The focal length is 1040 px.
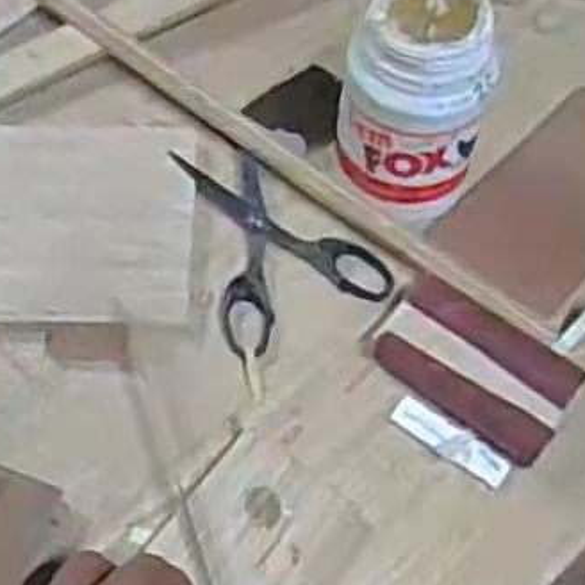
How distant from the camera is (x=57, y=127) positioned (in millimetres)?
631

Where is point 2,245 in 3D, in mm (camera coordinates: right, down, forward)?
(-166, -27, 585)

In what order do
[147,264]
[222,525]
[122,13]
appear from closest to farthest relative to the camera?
[222,525]
[147,264]
[122,13]

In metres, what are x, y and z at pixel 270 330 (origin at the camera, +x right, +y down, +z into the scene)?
(-0.013, 0.021, 0.574)

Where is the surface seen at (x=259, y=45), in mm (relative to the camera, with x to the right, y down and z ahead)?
(-22, -160, 674)

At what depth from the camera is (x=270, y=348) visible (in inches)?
22.35

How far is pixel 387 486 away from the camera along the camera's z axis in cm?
53.0

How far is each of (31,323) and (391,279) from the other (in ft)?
0.66

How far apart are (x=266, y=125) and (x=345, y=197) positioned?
0.07m

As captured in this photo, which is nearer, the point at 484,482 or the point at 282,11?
the point at 484,482

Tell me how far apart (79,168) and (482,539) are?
308 millimetres

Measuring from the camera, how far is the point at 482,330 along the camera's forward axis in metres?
0.55

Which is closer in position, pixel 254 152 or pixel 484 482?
pixel 484 482

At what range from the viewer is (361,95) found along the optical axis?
1.804 ft

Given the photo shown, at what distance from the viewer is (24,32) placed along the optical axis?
2.179 feet

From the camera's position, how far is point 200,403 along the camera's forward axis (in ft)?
1.80

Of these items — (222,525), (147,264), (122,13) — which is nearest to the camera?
(222,525)

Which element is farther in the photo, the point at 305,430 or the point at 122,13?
the point at 122,13

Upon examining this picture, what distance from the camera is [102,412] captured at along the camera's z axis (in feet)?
1.78

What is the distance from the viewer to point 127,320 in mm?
568

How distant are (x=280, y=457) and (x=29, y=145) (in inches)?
9.81

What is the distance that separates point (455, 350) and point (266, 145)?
178 mm

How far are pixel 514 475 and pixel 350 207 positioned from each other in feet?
0.58
